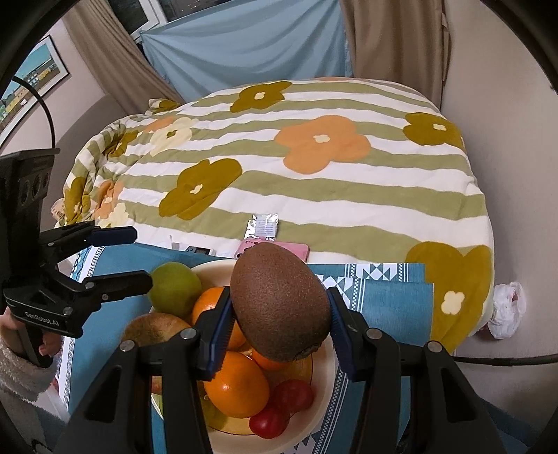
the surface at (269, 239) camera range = 0.47 meters
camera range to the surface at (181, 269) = 0.18 meters
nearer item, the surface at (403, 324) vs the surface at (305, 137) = the surface at (403, 324)
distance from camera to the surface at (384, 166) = 0.49 meters
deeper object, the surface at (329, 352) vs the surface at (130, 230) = the surface at (130, 230)
